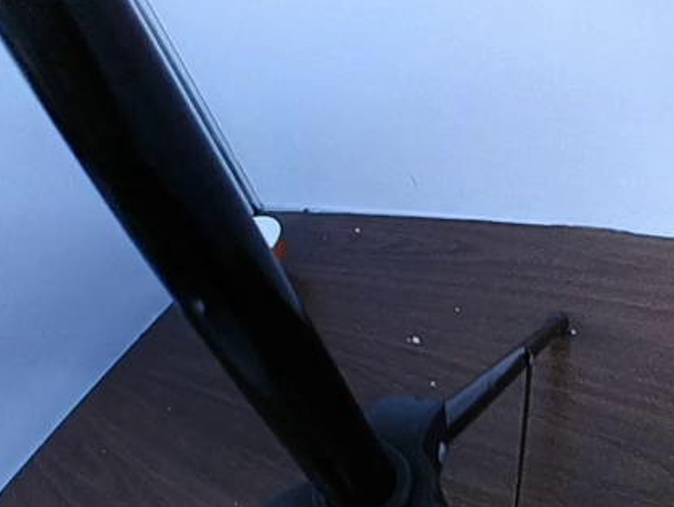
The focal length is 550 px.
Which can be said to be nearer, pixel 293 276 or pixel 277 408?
pixel 277 408

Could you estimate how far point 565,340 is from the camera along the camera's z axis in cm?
41.0

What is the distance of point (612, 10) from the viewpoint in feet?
1.221

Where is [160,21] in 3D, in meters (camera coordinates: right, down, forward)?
(-0.238, -0.326, 0.685)

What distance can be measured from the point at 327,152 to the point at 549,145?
0.937 feet

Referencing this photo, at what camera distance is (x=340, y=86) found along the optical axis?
0.595 meters

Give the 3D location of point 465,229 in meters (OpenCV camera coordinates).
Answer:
(0.139, -0.027, 0.578)

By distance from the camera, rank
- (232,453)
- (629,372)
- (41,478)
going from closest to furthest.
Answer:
(629,372) → (232,453) → (41,478)

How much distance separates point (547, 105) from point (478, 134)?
8.5 cm

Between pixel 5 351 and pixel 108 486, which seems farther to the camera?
pixel 5 351

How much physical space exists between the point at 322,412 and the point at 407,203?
1.822ft

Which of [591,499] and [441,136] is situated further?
[441,136]

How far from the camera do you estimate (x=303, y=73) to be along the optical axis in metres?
0.612

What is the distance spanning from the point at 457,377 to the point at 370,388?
0.246ft

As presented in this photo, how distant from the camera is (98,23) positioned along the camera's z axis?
0.225 ft

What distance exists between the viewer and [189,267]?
88mm

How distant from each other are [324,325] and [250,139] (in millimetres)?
332

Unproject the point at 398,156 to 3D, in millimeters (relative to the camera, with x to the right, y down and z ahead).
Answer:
(70, -110, 614)

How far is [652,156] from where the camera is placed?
425 mm

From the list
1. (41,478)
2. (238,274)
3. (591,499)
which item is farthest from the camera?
(41,478)

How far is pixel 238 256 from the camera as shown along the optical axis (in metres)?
0.091

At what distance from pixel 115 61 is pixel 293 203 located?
72.3cm

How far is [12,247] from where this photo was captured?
1.922 ft
